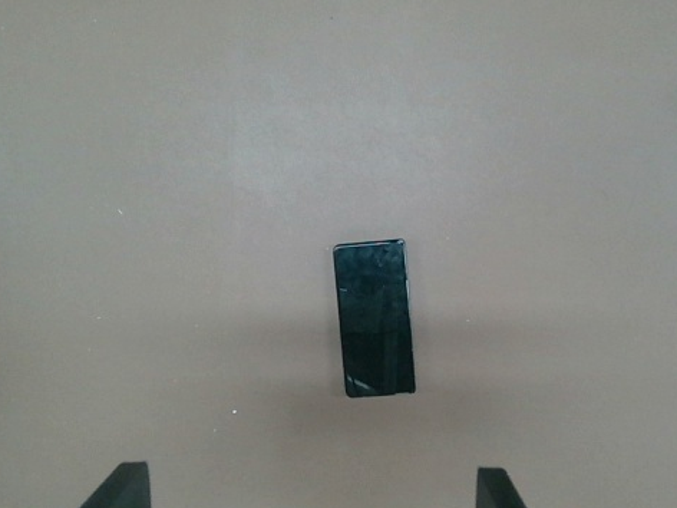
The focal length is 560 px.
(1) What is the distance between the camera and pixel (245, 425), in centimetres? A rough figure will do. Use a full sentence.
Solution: The range from the camera to pixel (245, 425) is 58 cm.
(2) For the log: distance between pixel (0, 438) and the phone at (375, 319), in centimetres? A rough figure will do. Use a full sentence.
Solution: A string stretched from pixel (0, 438) to the phone at (375, 319) would measure 42 cm.
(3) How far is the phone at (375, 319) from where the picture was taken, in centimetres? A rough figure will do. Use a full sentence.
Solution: Seen from the camera, the phone at (375, 319) lies at a depth of 55 cm.
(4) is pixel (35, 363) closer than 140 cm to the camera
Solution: Yes
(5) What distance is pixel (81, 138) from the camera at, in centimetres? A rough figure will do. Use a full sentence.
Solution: Pixel (81, 138) is at a depth of 56 cm.
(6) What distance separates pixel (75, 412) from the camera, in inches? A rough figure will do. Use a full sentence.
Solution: From the viewpoint of this photo, pixel (75, 412) is 23 in away.
